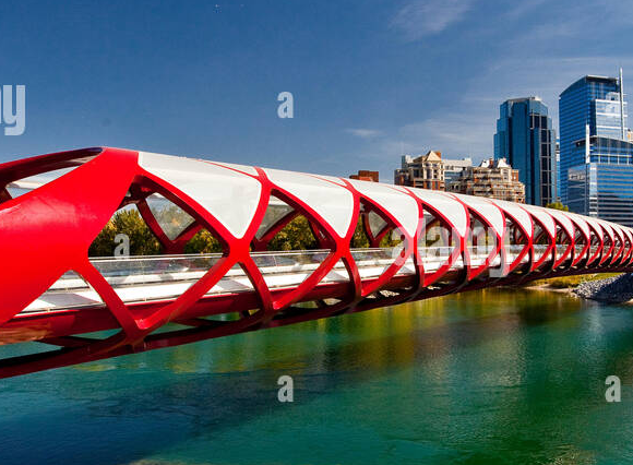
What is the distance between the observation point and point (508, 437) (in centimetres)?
1357

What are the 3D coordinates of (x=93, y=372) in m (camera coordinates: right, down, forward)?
(-7.53, 5.01, 23.39)

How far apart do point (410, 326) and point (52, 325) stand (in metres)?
30.3

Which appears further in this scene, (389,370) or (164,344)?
(389,370)

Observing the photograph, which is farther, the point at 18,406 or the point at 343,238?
the point at 18,406

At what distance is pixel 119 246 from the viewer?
45.2 ft

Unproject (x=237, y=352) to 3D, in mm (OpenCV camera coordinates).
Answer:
(-3235, 5230, 27642)

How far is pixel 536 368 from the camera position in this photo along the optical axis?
22.4 metres

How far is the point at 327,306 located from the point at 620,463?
21.9 feet

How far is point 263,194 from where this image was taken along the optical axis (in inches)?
391

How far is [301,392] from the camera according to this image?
61.7ft

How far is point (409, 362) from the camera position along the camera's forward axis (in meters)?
23.9

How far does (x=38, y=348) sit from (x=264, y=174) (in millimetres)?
23103

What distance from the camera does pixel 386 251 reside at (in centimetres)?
1387

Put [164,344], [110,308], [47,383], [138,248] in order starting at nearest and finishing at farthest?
[110,308] < [164,344] < [47,383] < [138,248]

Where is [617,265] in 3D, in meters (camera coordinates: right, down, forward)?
(17.48, 1.84, 33.52)

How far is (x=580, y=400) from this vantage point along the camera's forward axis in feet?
55.4

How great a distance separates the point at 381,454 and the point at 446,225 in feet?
19.8

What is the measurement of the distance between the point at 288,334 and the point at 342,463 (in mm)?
21701

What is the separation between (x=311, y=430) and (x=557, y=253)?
13541mm

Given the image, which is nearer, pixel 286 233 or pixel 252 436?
pixel 252 436

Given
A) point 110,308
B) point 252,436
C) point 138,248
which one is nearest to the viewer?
point 110,308

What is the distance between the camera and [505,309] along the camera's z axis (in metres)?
47.8
